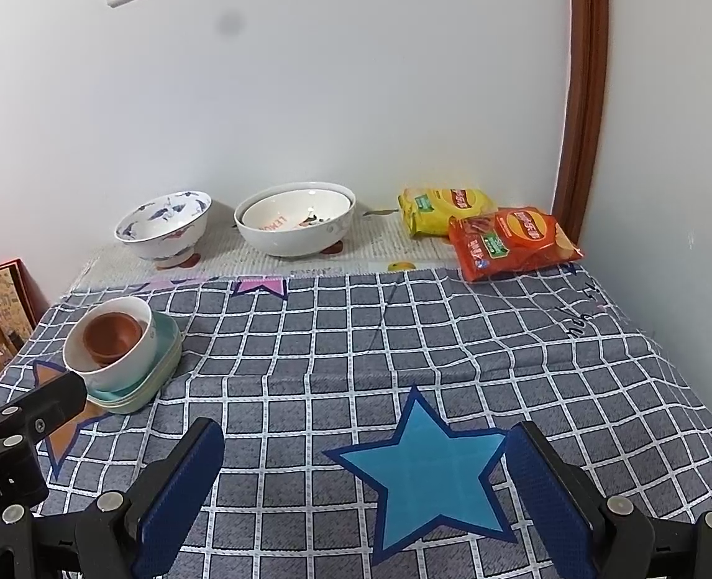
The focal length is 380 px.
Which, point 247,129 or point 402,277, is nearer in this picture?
point 402,277

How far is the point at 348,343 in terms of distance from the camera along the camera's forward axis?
17.13 inches

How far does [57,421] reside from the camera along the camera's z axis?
107 millimetres

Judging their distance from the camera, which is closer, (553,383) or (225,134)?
(553,383)

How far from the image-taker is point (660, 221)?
466 millimetres

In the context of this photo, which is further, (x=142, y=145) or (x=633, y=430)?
(x=142, y=145)

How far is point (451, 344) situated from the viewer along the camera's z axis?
0.43 meters

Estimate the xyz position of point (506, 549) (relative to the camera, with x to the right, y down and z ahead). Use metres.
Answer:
(0.116, 0.199, 0.230)

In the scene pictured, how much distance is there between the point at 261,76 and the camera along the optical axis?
1.876ft

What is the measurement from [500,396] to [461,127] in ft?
1.64

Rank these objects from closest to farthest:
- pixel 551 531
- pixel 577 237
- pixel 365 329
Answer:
pixel 551 531
pixel 365 329
pixel 577 237

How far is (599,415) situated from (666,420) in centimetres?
8.7

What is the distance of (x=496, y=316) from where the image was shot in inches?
17.59

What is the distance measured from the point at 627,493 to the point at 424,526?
19.2cm

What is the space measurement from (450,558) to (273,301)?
1.232ft

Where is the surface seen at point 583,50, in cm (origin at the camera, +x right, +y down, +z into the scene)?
(40.8, -45.1, 51.1)

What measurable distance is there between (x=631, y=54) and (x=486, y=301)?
1.698 feet

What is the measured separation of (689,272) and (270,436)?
607mm

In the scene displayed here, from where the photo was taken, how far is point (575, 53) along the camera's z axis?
21.04 inches

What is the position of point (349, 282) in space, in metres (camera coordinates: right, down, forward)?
(-0.009, -0.010, 0.519)

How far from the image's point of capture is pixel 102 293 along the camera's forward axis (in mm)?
541

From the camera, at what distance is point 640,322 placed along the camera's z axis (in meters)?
0.53

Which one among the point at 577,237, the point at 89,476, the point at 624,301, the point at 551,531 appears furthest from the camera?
the point at 577,237
